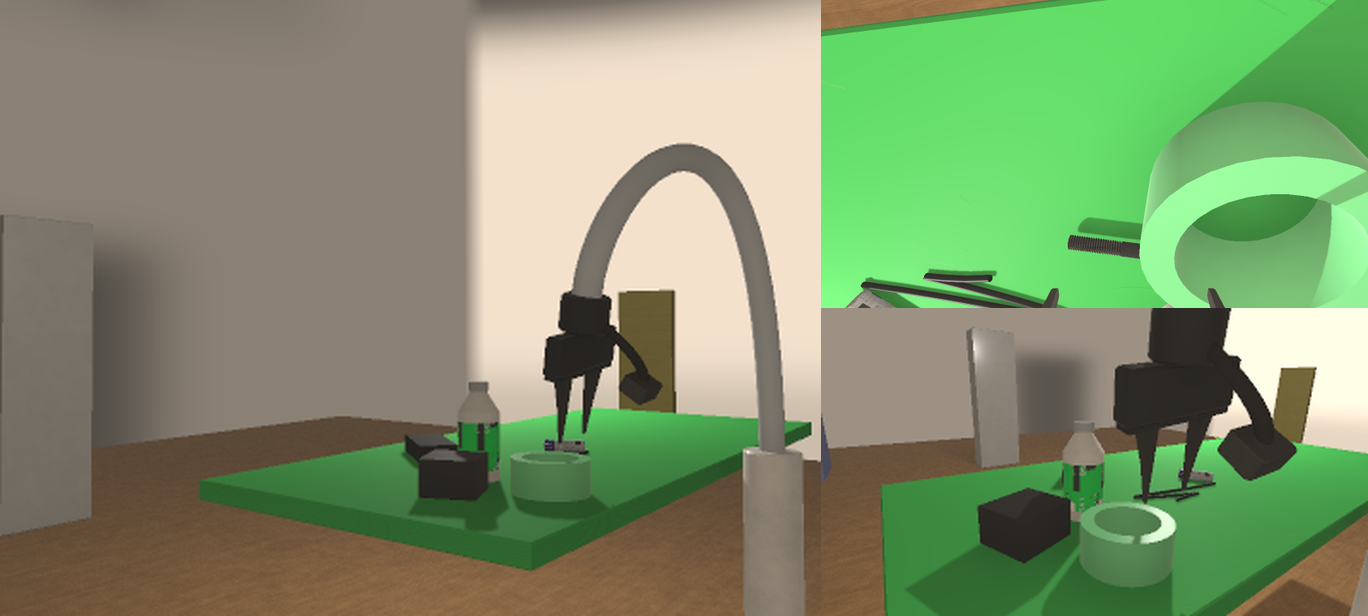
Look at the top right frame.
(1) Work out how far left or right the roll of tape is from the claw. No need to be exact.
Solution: right: 9 centimetres
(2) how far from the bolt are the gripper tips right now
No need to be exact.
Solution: approx. 8 centimetres
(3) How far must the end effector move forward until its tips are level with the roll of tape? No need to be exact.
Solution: approx. 4 centimetres
